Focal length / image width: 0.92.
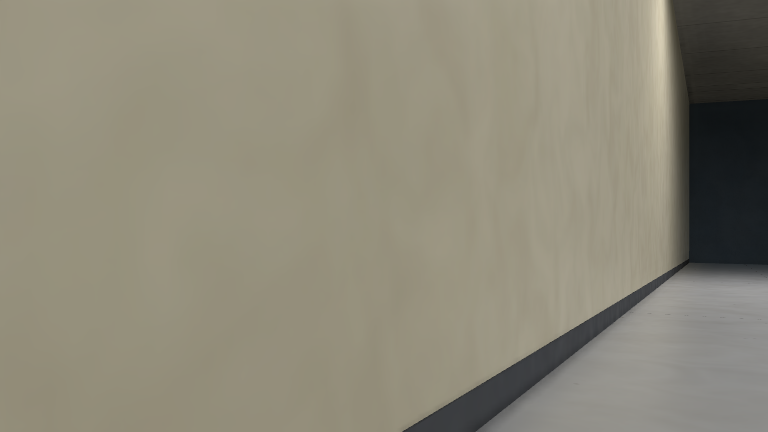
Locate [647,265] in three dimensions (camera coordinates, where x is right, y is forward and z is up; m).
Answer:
(2.285, 6.152, -0.429)

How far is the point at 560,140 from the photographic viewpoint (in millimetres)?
2619

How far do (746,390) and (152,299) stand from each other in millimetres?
2046

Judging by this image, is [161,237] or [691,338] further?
[691,338]

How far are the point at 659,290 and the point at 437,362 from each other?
19.488ft

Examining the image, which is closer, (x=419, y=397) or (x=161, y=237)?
(x=161, y=237)

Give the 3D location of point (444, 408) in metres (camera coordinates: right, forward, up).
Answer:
(0.125, 1.467, -0.398)

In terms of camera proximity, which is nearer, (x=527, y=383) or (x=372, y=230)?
(x=372, y=230)

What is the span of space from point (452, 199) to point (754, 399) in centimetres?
120.7

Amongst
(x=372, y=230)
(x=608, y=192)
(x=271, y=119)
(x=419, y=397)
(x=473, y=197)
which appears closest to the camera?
(x=271, y=119)

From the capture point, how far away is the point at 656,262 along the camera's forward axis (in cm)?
714.9

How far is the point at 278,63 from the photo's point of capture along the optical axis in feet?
3.005

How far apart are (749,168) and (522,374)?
1698.6 cm

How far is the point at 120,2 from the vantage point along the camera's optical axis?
0.671 metres

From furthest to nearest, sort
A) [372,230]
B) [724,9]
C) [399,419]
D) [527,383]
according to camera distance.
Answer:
[724,9] → [527,383] → [399,419] → [372,230]

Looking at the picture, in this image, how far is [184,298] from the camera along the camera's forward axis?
753mm

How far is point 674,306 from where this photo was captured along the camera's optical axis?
16.676 ft

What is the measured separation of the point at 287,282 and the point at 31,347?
0.388 m

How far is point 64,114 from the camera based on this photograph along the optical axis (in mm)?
613

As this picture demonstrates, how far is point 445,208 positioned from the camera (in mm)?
1490

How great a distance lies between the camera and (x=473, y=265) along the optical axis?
65.55 inches

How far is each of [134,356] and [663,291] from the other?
665.9 centimetres

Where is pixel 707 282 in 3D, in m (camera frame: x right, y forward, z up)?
(3.822, 8.382, -0.786)
